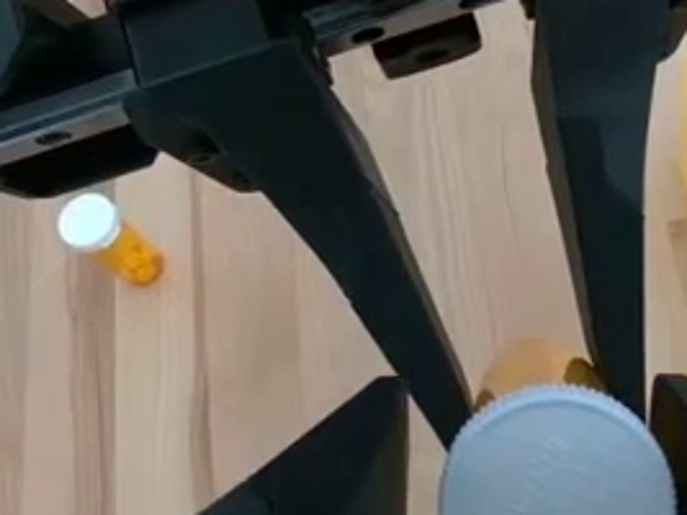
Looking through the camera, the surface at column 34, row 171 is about 17.2 cm away.
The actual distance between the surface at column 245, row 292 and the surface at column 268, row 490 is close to 35.6 cm.
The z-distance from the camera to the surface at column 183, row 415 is 41.0 cm.
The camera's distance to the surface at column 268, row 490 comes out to 7.3 cm.
